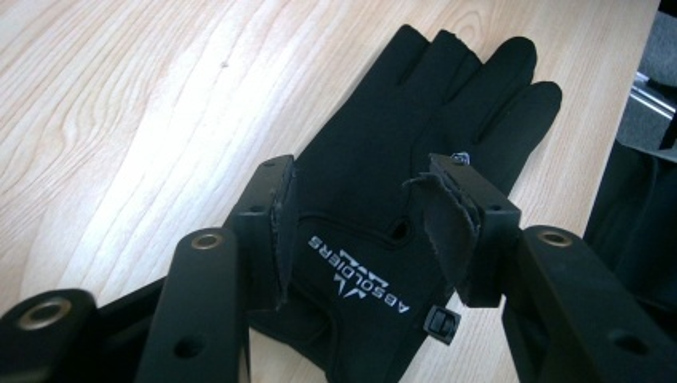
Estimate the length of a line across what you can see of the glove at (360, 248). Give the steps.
Real size ≈ 18.4 cm
Endpoints: (300, 352), (474, 56)
Size in pixels = sqrt((474 - 300)^2 + (352 - 56)^2) = 343 px
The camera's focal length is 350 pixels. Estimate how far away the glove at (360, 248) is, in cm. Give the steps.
Depth = focal length * real size / size in pixels = 350 * 18.4 / 343 = 18.8 cm
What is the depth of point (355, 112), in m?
0.193
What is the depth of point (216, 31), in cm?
21.3
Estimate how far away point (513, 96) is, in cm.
20.1
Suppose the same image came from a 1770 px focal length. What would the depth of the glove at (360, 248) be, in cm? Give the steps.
Depth = focal length * real size / size in pixels = 1770 * 18.4 / 343 = 95.0 cm
